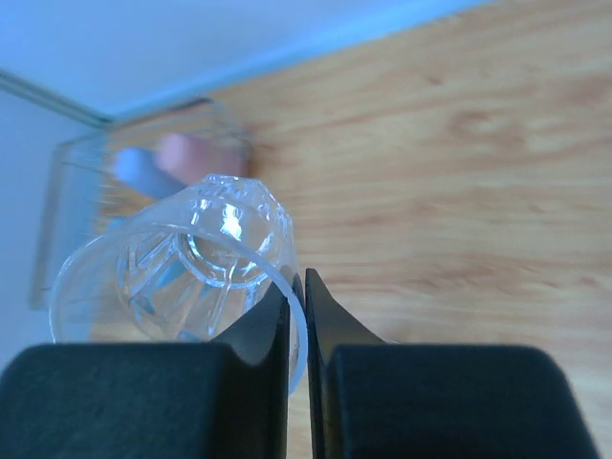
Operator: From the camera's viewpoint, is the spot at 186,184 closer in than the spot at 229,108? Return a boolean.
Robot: true
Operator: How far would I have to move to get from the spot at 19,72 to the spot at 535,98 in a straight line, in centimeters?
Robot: About 86.7 cm.
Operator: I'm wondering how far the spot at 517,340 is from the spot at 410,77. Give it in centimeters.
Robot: They're about 33.4 cm apart.
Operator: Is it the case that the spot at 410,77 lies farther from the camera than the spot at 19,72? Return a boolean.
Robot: false
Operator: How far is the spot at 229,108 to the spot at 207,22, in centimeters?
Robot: My estimate is 13.7 cm.
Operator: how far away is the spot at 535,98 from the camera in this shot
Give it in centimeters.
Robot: Maybe 39.6 cm.
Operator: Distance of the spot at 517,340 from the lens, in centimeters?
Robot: Depth: 36.5 cm.
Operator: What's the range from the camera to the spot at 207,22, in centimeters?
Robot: Roughly 54.5 cm.
